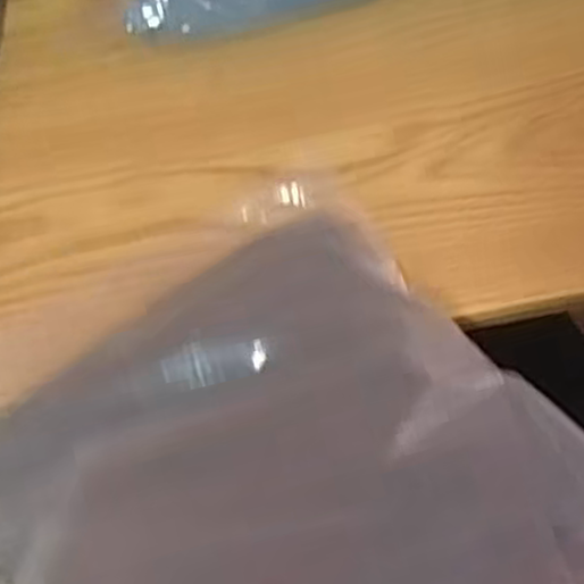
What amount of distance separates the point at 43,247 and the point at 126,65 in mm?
135

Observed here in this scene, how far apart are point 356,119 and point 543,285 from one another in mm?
154

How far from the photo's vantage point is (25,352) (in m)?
0.481

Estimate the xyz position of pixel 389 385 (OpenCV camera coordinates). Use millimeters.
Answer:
(41, 40, 363)

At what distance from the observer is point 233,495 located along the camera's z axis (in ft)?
1.170

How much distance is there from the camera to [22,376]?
47.1 centimetres

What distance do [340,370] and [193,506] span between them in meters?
0.082

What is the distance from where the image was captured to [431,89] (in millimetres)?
531

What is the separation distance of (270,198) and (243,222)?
0.022 m

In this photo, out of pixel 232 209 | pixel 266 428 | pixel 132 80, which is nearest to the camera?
pixel 266 428

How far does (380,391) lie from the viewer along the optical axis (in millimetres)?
363

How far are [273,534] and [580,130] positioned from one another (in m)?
0.309

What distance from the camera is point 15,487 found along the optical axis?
44.9cm

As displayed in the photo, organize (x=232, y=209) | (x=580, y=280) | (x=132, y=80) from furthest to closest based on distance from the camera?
(x=132, y=80) → (x=232, y=209) → (x=580, y=280)

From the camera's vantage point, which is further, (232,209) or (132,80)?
(132,80)

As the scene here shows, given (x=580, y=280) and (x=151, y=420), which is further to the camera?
(x=580, y=280)

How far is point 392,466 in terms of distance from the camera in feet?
1.121

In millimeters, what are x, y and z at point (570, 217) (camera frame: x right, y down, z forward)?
(161, -43, 486)

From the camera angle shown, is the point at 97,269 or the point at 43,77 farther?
the point at 43,77

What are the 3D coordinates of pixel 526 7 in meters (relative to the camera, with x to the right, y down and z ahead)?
(0.147, -0.178, 0.535)

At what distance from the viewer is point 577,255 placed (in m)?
0.478

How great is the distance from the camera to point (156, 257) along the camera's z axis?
516 mm

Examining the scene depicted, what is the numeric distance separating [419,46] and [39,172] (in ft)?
0.799
